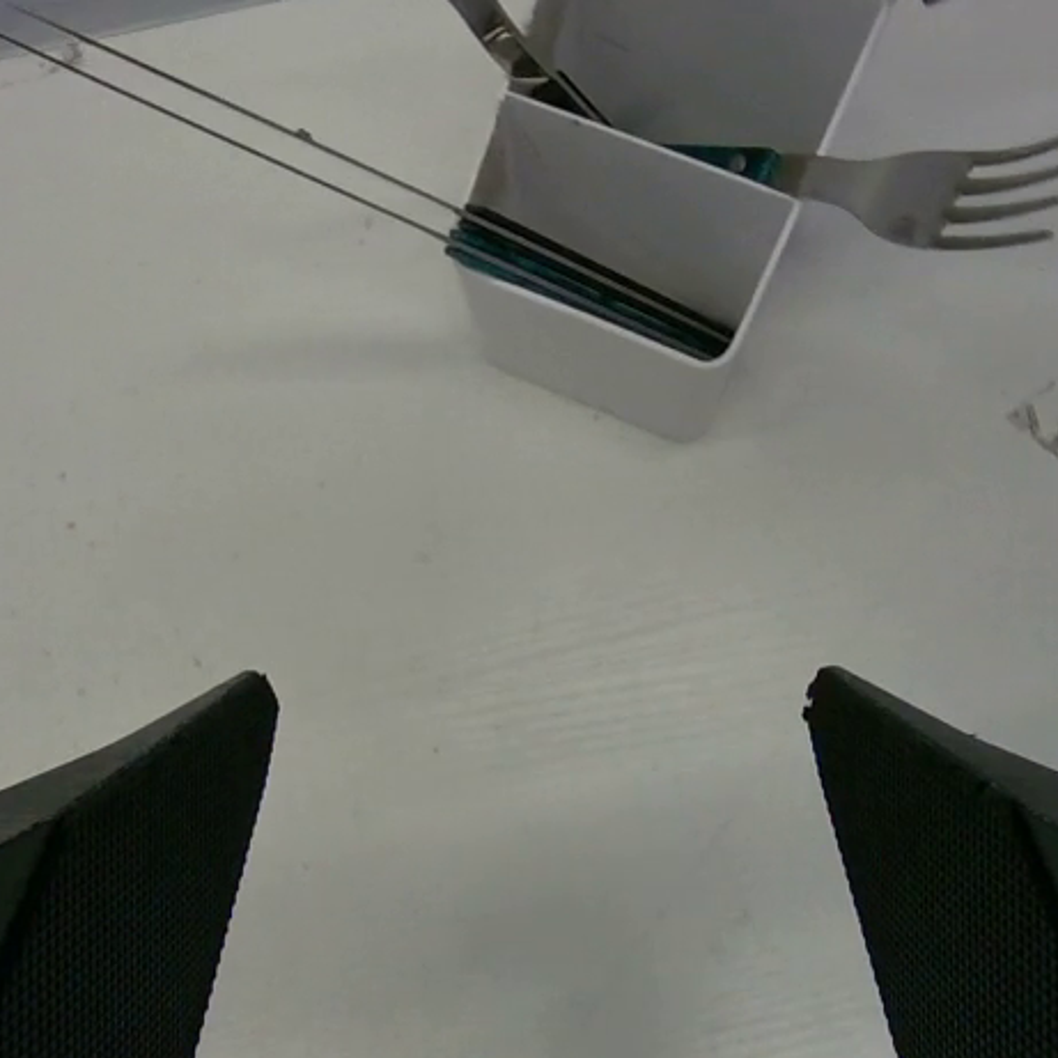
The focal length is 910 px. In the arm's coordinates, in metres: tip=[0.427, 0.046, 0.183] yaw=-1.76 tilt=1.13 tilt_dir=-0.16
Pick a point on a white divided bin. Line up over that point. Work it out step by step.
White divided bin: pixel (678, 69)
Going straight down, the gripper lands at: (582, 738)
Offset right in the image: about 0.036 m
Offset up in the image: about 0.206 m
Image right, in the arm's axes = (cos(yaw), sin(yaw)) = (cos(-1.76), sin(-1.76)) = (-0.188, -0.982)
Image up, in the arm's axes = (-sin(yaw), cos(yaw)) = (0.982, -0.188)
Move = offset right * image right + offset up * image up = 0.036 * (-0.188, -0.982) + 0.206 * (0.982, -0.188) = (0.196, -0.074) m
Target = tip + move = (0.427, 0.046) + (0.196, -0.074) = (0.623, -0.028) m
Distance to move = sqrt(0.196^2 + (-0.074)^2) = 0.210 m
Lined up to begin with (within 0.02 m)? 0.210 >= 0.02, so no
